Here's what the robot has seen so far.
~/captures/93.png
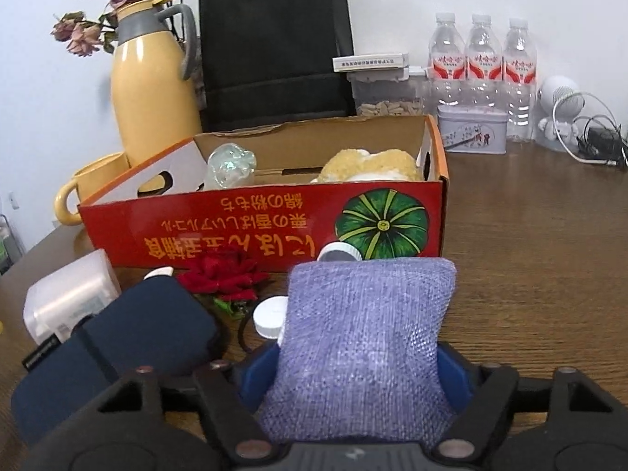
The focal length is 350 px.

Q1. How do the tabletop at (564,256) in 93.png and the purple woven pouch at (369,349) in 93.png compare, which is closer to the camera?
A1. purple woven pouch

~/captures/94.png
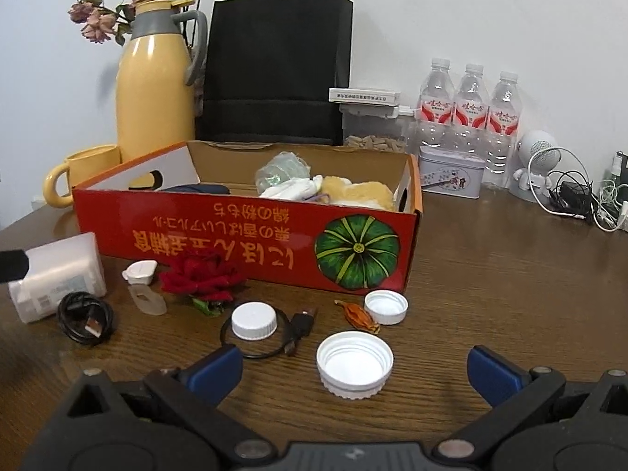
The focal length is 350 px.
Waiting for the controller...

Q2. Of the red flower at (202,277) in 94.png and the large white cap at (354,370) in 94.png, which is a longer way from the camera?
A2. red flower

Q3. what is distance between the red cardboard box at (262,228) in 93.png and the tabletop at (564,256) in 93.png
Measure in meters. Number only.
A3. 0.235

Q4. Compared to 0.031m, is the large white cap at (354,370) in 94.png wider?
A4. Yes

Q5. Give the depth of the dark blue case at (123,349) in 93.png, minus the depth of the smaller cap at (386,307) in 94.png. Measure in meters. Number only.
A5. -0.089

